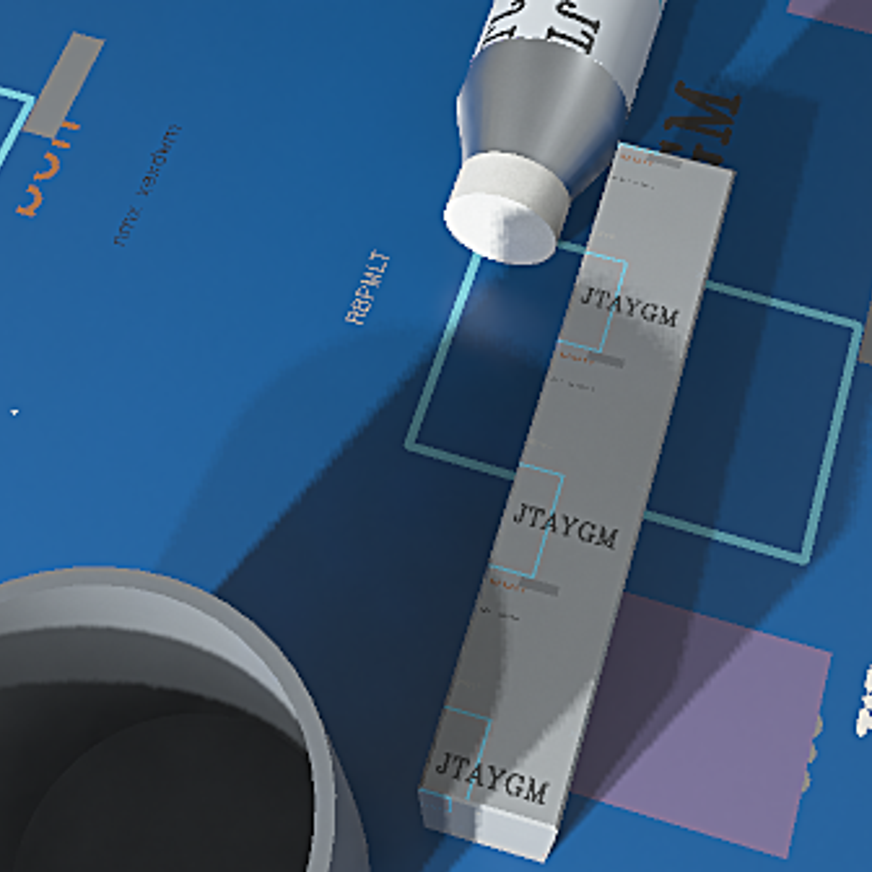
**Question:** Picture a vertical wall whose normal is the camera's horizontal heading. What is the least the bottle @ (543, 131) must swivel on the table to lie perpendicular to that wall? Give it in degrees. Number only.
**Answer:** 20

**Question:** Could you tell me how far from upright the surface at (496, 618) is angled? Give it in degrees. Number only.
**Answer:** 90

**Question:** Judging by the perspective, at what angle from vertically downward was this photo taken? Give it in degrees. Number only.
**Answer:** 24

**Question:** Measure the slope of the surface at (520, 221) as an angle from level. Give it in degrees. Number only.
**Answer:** 89

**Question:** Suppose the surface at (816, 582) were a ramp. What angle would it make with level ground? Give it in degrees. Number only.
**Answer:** 0

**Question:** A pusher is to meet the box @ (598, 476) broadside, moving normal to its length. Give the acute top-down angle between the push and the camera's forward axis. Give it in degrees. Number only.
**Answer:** 73

